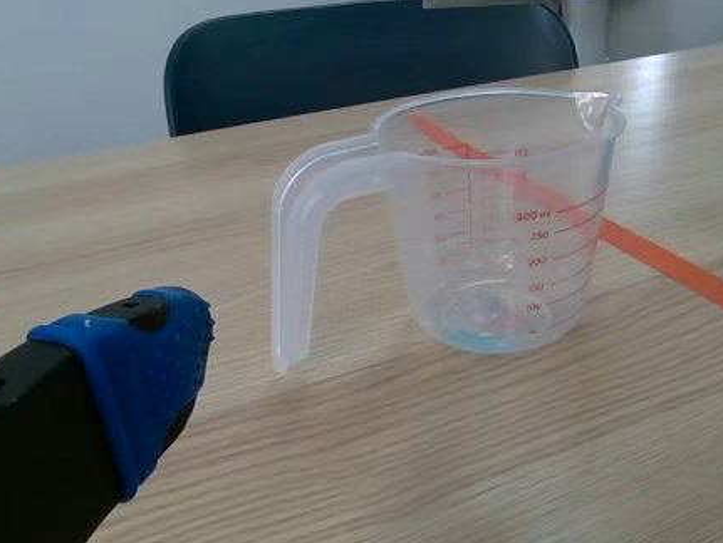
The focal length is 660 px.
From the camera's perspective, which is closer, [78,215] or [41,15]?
[78,215]

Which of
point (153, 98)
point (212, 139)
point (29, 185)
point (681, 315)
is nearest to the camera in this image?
point (681, 315)

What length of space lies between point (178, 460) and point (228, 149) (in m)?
0.365

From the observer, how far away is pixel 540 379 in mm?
249

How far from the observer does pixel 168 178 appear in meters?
0.506

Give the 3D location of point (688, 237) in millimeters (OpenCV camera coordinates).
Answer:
(176, -19, 344)

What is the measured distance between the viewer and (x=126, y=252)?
0.394 m

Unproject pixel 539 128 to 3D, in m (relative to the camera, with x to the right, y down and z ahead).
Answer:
(0.074, -0.059, 0.274)

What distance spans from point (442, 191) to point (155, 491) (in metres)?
0.138

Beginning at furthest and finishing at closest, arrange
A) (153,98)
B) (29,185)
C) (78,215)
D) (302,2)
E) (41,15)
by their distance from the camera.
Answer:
1. (302,2)
2. (153,98)
3. (41,15)
4. (29,185)
5. (78,215)

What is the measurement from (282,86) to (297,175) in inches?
19.27

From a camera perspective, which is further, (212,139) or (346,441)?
(212,139)

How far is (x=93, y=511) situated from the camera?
0.086 m

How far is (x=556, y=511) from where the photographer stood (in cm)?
19.1

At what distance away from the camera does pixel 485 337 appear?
0.260 meters

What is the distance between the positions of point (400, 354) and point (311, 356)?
3.8cm

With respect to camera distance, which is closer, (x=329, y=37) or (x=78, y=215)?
(x=78, y=215)

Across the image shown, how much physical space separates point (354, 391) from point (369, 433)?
26 mm

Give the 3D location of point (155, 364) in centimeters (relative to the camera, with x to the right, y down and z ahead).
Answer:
(-3.0, 1.4, 9.6)

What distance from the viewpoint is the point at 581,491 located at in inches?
7.76

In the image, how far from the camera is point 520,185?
8.49 inches

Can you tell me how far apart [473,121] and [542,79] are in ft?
1.503

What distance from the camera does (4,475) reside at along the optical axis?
0.071m
